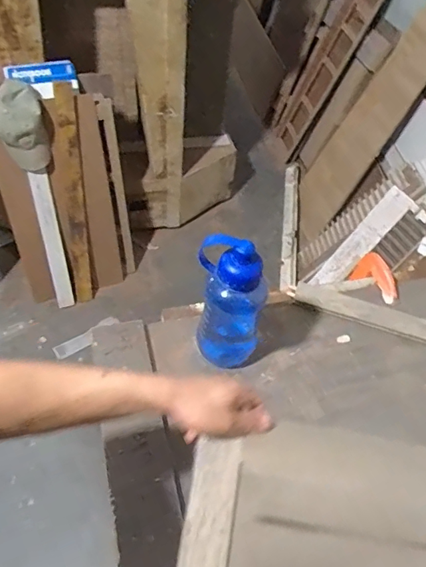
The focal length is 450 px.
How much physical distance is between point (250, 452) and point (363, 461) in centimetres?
14.0

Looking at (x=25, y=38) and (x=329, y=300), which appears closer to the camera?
(x=329, y=300)

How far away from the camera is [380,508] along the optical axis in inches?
20.64

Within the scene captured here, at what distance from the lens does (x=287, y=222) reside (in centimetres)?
232.5

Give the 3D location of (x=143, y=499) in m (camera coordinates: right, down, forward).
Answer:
(-0.100, 0.313, 0.656)

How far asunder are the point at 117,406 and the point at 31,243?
1.486 metres

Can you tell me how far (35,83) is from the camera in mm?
1320

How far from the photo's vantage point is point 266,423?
0.526m

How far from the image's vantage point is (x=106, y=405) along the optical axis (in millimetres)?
451

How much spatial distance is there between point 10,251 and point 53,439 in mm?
895

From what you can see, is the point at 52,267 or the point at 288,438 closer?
the point at 288,438

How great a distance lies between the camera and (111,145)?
1672 mm

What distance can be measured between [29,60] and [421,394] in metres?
1.328

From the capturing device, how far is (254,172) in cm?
258.6

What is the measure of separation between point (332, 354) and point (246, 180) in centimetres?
190.0

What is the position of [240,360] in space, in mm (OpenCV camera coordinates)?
(51, 141, 832)

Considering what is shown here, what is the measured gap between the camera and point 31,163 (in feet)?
4.757

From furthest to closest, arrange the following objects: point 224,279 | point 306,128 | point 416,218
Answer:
point 306,128 → point 416,218 → point 224,279

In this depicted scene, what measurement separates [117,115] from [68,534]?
4.996 ft

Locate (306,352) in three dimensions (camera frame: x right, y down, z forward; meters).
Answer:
(0.178, 0.132, 0.859)

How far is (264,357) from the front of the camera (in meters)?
0.845

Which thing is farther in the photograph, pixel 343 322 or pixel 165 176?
pixel 165 176

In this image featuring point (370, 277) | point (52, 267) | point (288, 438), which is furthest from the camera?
point (52, 267)
